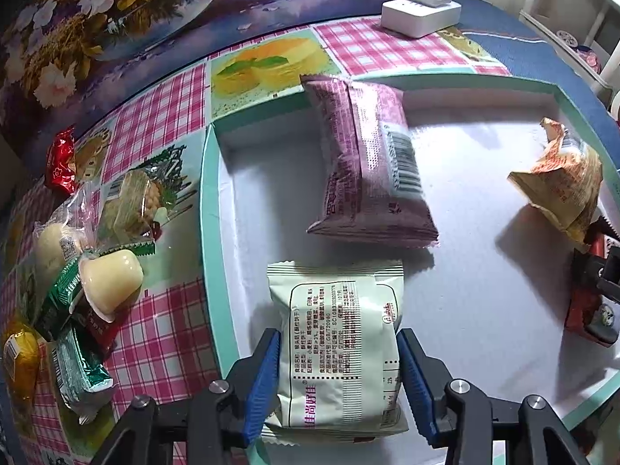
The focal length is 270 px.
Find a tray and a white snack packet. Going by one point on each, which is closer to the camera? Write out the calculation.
Tray: pixel (486, 298), depth ≈ 13.3 cm
White snack packet: pixel (338, 362), depth ≈ 10.3 cm
Compare the depths: 10.3 < 13.3
Closer to the camera: white snack packet
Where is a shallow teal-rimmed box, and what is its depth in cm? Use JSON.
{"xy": [420, 80], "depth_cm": 14.8}
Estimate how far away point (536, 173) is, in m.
0.117
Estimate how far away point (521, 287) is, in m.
0.133
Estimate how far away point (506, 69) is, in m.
0.185
